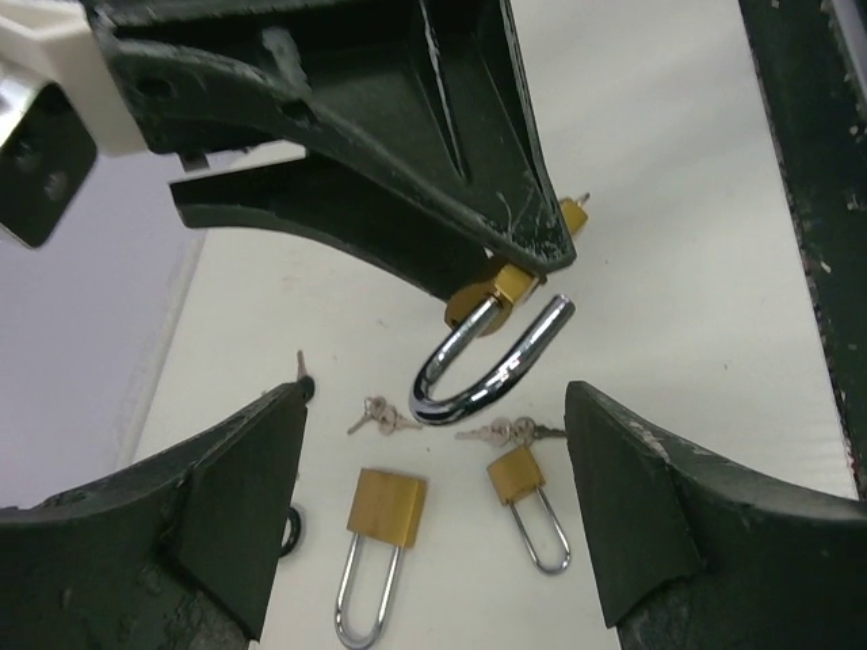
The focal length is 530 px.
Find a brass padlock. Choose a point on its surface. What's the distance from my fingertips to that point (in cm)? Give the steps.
Where the fingertips would meet: pixel (433, 392), depth ≈ 14.9 cm
Brass padlock: pixel (516, 474), depth ≈ 31.6 cm
Forward = object depth - fingertip depth = 31.6 - 14.9 = 16.7 cm
Right of the fingertips ≈ 4.7 cm
Down from the fingertips ≈ 7.1 cm
Distance = sqrt(forward^2 + right^2 + down^2) = sqrt(16.7^2 + 4.7^2 + 7.1^2) = 18.7 cm
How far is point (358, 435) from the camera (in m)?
0.425
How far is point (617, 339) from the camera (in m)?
0.326
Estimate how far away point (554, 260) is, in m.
0.145
